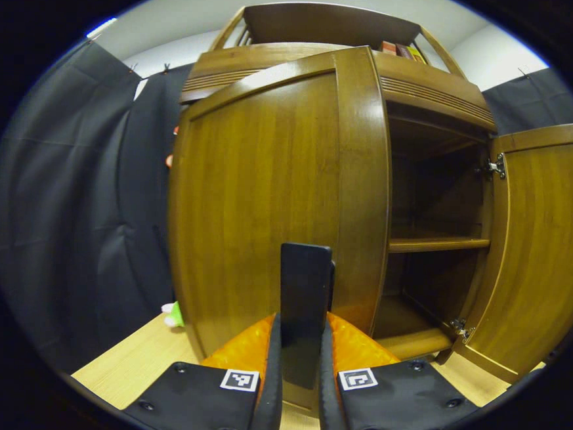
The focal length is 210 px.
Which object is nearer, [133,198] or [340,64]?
[340,64]

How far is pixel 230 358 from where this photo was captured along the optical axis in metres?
0.077

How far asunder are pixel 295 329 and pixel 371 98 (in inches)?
7.53

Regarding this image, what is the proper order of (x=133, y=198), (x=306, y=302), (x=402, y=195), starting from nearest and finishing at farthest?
(x=306, y=302), (x=402, y=195), (x=133, y=198)

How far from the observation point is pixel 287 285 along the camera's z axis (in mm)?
117

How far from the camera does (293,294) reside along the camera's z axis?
114mm

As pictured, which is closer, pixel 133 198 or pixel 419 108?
pixel 419 108

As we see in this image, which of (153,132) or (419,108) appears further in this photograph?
(153,132)

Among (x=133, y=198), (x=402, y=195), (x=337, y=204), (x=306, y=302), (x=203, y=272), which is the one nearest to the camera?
(x=306, y=302)

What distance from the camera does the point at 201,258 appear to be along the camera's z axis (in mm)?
235

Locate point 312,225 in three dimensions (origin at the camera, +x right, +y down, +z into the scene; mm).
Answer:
(20, 9, 161)

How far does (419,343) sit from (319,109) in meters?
0.530

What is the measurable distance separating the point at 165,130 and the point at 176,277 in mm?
1075

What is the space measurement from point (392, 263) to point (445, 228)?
0.803 ft

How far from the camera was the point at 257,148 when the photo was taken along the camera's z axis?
0.191 metres

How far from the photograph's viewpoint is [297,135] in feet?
0.554

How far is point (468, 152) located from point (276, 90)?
0.433m

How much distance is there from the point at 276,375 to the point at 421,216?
0.646 meters

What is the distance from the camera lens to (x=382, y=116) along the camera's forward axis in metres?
0.125

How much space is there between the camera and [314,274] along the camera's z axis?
10.9cm

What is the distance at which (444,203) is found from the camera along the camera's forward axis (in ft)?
1.434

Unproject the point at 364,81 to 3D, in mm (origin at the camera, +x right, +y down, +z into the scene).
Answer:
(61, -123, 128)

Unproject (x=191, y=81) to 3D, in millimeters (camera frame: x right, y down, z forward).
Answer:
(-151, -239, 240)
